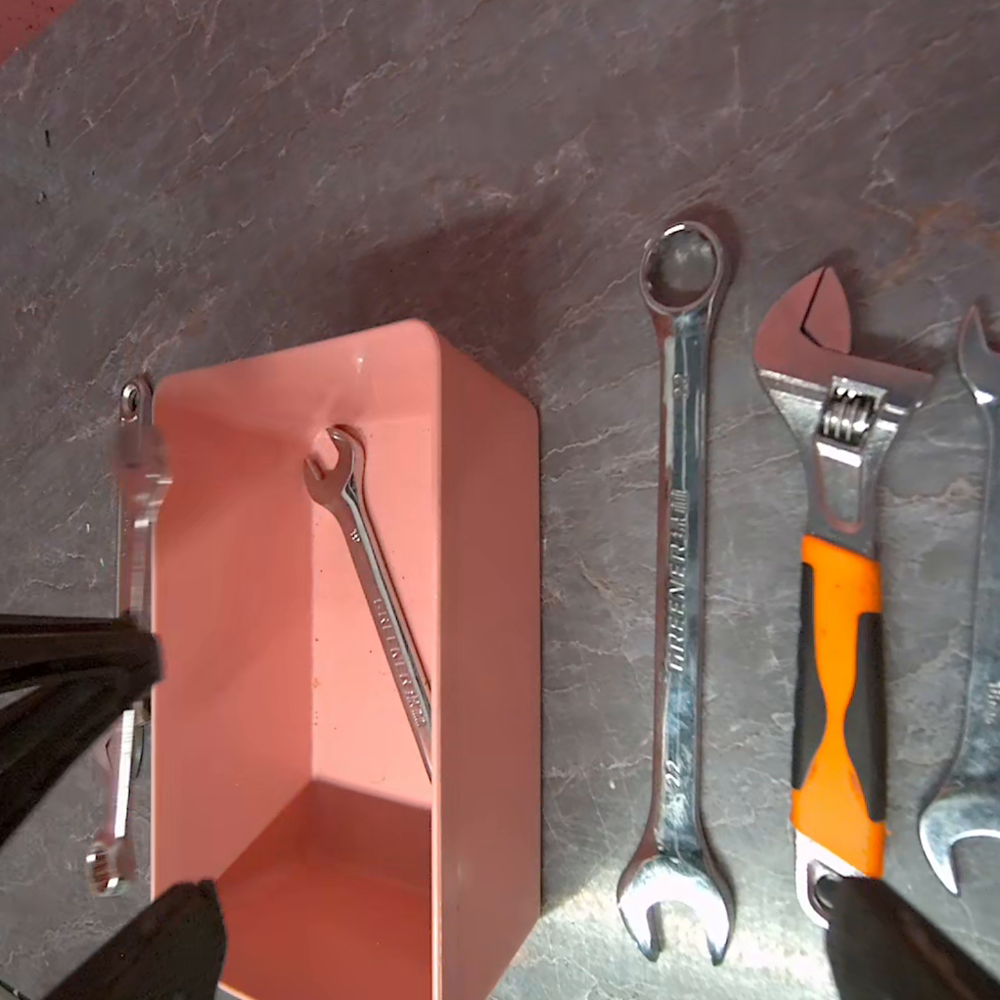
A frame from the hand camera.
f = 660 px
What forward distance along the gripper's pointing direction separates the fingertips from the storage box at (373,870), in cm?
16.7 cm

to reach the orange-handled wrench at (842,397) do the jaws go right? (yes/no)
yes

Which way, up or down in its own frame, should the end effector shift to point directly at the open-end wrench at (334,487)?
down

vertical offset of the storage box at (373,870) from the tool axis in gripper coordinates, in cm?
down by 19.6 cm

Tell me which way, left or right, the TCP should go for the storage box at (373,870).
left

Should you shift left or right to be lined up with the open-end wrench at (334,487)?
left

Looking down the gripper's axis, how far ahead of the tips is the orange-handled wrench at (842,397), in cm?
15.7 cm

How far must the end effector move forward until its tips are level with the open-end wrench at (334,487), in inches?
10.0 in

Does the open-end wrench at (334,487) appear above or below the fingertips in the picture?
above

